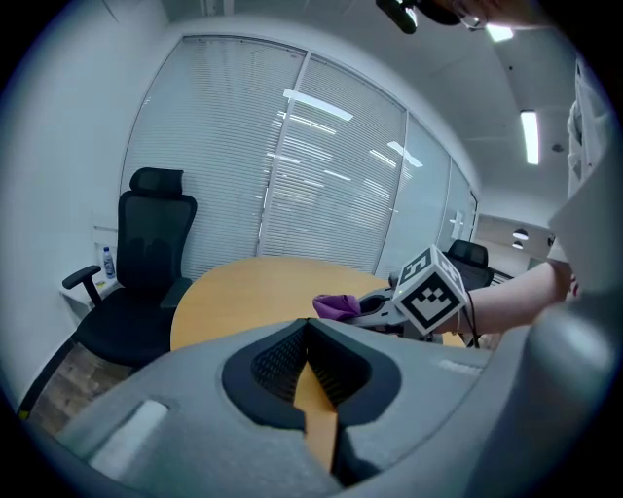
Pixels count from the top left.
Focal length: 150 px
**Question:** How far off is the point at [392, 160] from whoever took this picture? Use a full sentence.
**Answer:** The distance from the camera to the point at [392, 160] is 45.8 inches.

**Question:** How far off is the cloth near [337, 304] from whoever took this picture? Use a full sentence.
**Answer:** The distance from the camera to the cloth near [337, 304] is 9.1 inches.

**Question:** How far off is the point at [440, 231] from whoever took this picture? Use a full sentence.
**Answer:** The distance from the camera to the point at [440, 231] is 67.1 inches.

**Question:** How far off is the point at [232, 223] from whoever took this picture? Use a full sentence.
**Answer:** The distance from the camera to the point at [232, 223] is 35.9 inches.

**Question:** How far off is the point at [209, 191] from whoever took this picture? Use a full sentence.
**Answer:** The distance from the camera to the point at [209, 191] is 31.9 inches.

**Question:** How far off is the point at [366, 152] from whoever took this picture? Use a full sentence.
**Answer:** The distance from the camera to the point at [366, 152] is 41.9 inches.

